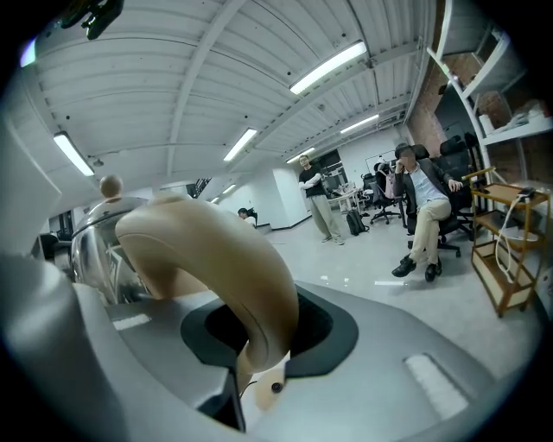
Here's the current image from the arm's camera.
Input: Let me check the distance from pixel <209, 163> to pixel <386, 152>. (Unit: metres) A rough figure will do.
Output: 5.65 metres.
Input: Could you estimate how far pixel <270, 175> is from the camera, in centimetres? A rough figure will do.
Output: 467 centimetres.
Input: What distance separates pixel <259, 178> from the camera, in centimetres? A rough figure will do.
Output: 502 centimetres.
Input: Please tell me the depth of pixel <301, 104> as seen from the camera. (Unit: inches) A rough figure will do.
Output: 81 inches.
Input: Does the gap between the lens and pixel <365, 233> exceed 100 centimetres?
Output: Yes.
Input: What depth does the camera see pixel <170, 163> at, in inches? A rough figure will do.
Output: 95 inches.
